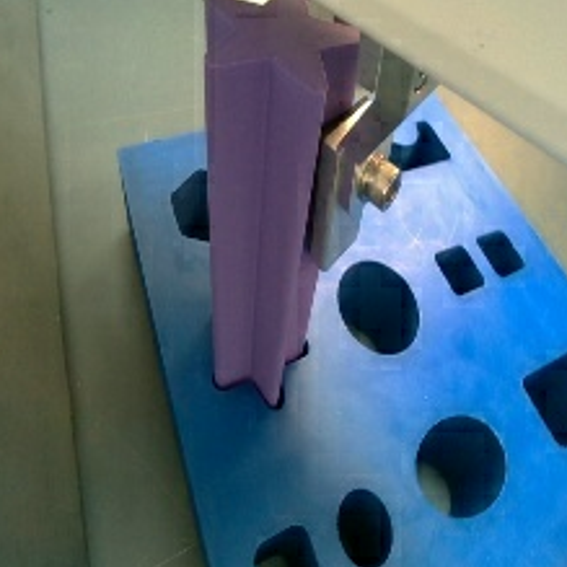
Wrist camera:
> Is the star seen at (267, 203) farther from the camera than the point at (560, 402), or is it the other way around? Tell me briefly.
the point at (560, 402)
> What's the camera's distance to the board seen at (361, 410)? Tell me briefly.
About 7.0 inches.
> Check whether the distance from the camera to the point at (498, 291) is below 6 inches.
No
